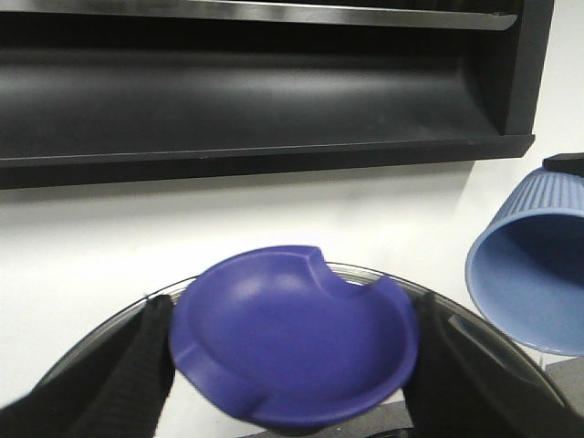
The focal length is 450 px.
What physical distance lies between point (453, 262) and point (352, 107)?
242 millimetres

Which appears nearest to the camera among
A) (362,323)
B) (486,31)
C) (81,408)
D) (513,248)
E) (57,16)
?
(81,408)

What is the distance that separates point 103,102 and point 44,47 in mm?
56

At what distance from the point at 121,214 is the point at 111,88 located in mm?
117

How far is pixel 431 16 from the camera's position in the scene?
1.266 ft

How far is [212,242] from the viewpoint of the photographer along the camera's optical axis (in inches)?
17.24

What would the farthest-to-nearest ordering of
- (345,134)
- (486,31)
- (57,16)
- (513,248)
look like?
(486,31) → (345,134) → (57,16) → (513,248)

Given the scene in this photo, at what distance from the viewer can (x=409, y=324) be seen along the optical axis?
9.9 cm

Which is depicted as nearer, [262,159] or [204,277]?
[204,277]

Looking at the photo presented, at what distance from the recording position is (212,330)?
103mm

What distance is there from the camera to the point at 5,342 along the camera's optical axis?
401mm

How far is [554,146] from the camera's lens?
528mm

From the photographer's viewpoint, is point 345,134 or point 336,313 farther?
point 345,134

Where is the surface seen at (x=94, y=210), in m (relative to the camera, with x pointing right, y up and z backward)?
(-0.175, -0.010, -0.397)

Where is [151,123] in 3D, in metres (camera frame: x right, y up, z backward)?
(-0.110, 0.058, -0.348)

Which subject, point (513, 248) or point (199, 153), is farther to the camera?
point (199, 153)

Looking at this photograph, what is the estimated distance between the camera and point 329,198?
1.526 ft

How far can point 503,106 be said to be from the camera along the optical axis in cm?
42.8

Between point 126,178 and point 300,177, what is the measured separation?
6.91 inches

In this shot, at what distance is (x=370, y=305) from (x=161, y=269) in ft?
1.159

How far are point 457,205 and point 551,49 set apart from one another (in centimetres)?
19.6

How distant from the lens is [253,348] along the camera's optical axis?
0.102 metres

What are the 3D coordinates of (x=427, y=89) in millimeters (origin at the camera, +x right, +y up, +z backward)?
(131, 106, -436)
